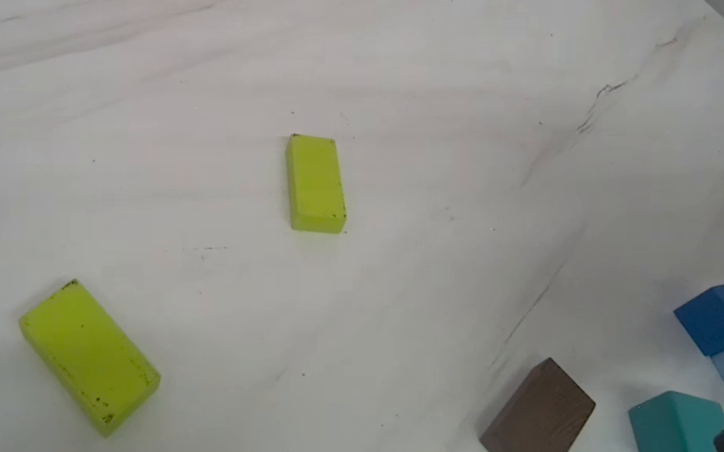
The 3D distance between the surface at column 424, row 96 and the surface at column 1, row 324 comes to 32.8 centimetres.
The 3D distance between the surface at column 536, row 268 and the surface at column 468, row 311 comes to 6.7 centimetres.
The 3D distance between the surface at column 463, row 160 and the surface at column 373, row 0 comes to 18.3 centimetres.
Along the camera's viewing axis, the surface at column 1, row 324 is 21.8 centimetres out.
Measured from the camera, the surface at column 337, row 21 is 44.6 centimetres away.
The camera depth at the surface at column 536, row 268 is 36.4 centimetres.
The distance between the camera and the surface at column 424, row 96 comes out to 42.8 centimetres.
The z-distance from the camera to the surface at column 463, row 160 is 39.9 centimetres.
